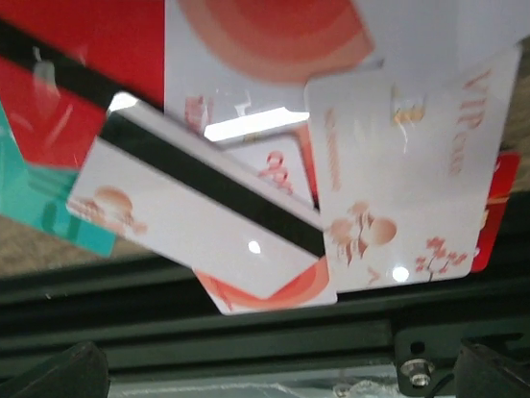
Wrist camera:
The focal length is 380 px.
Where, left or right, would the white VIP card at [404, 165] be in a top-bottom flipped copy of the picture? right
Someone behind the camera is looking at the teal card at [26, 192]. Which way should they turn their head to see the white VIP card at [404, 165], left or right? right
